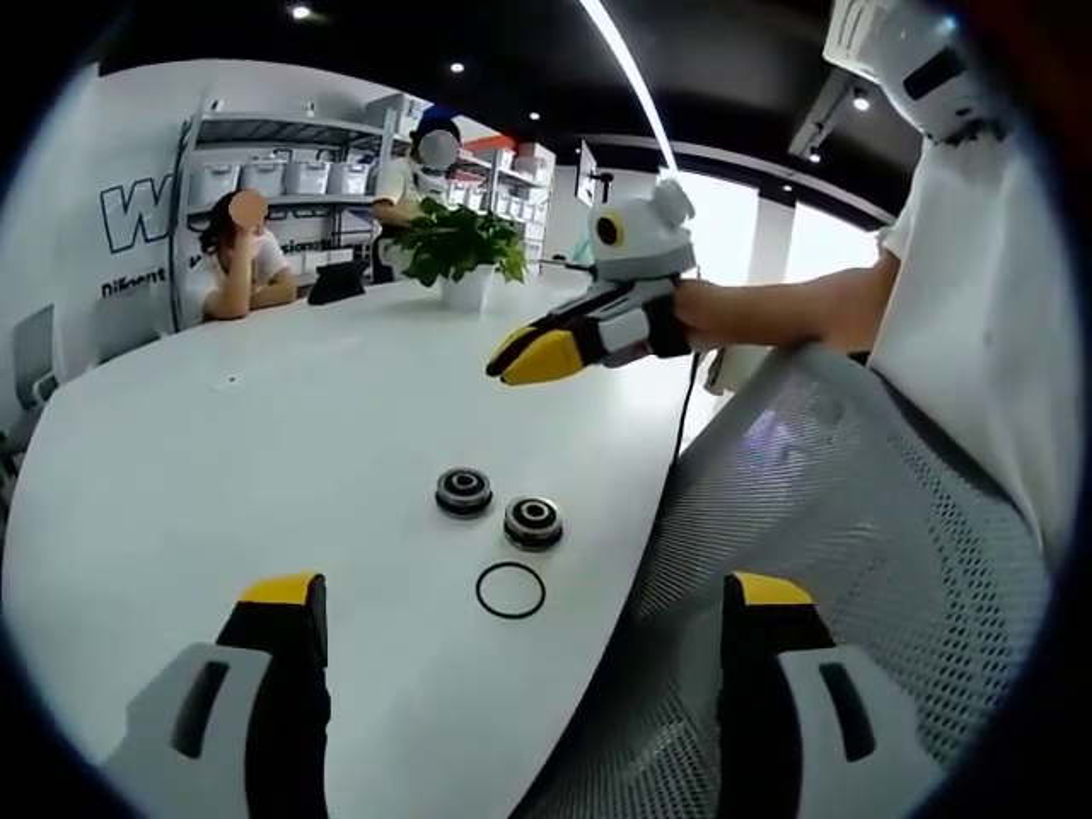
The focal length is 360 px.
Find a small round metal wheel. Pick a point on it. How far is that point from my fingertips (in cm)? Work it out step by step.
Where the fingertips would meet: at (547, 583), depth ~ 11.6 cm
Small round metal wheel: at (464, 493), depth ~ 26.0 cm
Forward = object depth - fingertip depth = 26.0 - 11.6 = 14.4 cm
Right of the fingertips ~ -5.7 cm
Down from the fingertips ~ 0.1 cm
Total distance = sqrt(forward**2 + right**2 + down**2) = sqrt(14.4**2 + (-5.7)**2 + 0.1**2) = 15.5 cm
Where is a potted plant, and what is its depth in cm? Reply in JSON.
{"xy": [461, 246], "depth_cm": 82.3}
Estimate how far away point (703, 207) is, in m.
4.651
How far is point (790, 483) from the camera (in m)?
0.192
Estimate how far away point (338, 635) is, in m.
0.154
